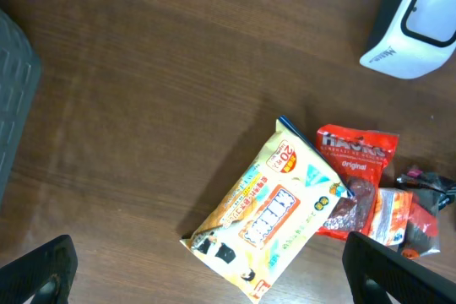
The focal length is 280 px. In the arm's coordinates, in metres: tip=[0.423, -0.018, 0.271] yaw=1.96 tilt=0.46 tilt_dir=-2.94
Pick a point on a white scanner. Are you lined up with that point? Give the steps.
White scanner: pixel (420, 25)
Where the gripper would land: (192, 175)
Gap right in the image: about 0.269 m
Gap up in the image: about 0.185 m
Image right, in the arm's axes = (cos(yaw), sin(yaw)) = (cos(1.96), sin(1.96)) = (-0.379, 0.925)
Image up, in the arm's axes = (-sin(yaw), cos(yaw)) = (-0.925, -0.379)
Move = gap right * image right + gap up * image up = 0.269 * (-0.379, 0.925) + 0.185 * (-0.925, -0.379) = (-0.273, 0.179) m
New position = tip + move = (0.423, -0.018) + (-0.273, 0.179) = (0.150, 0.161) m
Distance to move = sqrt((-0.273)^2 + 0.179^2) = 0.326 m
Lined up (within 0.02 m)? 0.326 >= 0.02, so no
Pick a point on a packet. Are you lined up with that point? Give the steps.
Packet: pixel (251, 236)
Where the gripper would land: (192, 175)
Gap right in the image: about 0.073 m
Gap up in the image: about -0.074 m
Image right, in the arm's axes = (cos(yaw), sin(yaw)) = (cos(1.96), sin(1.96)) = (-0.379, 0.925)
Image up, in the arm's axes = (-sin(yaw), cos(yaw)) = (-0.925, -0.379)
Move = gap right * image right + gap up * image up = 0.073 * (-0.379, 0.925) + (-0.074) * (-0.925, -0.379) = (0.041, 0.096) m
New position = tip + move = (0.423, -0.018) + (0.041, 0.096) = (0.464, 0.078) m
Distance to move = sqrt(0.041^2 + 0.096^2) = 0.104 m
Lined up (within 0.02 m)? 0.104 >= 0.02, so no
